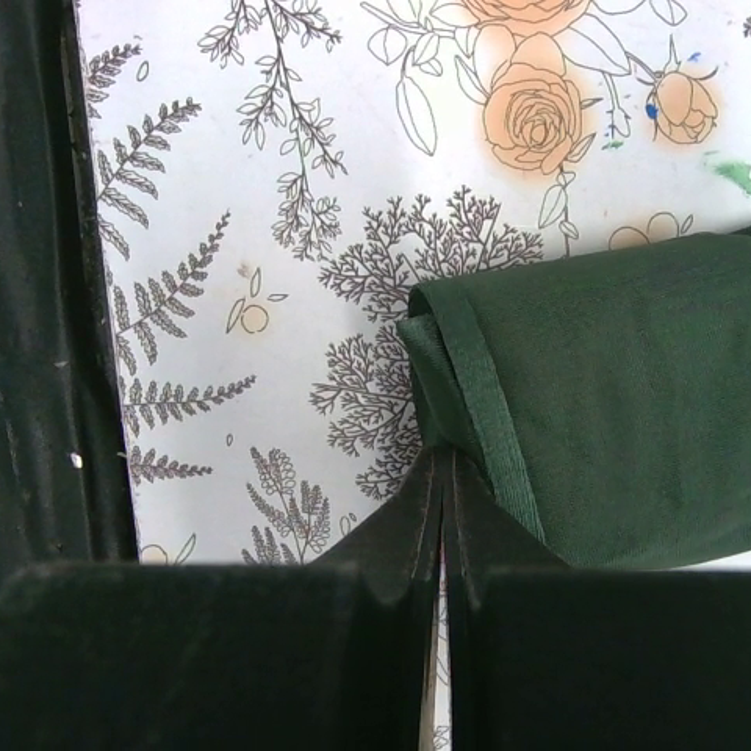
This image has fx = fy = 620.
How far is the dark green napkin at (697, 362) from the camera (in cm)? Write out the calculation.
Actual span ~ 7.5 cm
Edges: (672, 241), (737, 550)
Apparent span = sqrt((737 - 672)**2 + (550 - 241)**2) = 316 px
Depth = focal length * actual span / apparent span = 620 * 7.5 / 316 = 14.7 cm
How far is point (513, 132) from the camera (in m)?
0.159
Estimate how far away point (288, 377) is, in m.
0.165
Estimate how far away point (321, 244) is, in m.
0.161
